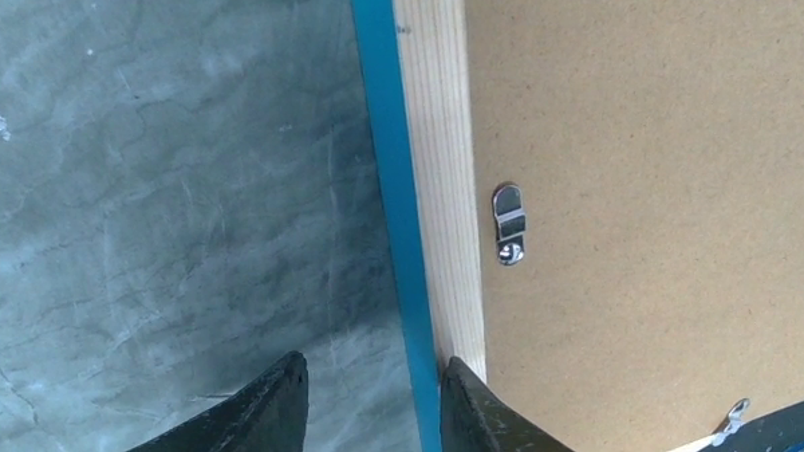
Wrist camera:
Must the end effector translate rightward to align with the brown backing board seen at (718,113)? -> yes
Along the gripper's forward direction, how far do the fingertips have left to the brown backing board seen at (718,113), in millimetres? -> ~61 mm
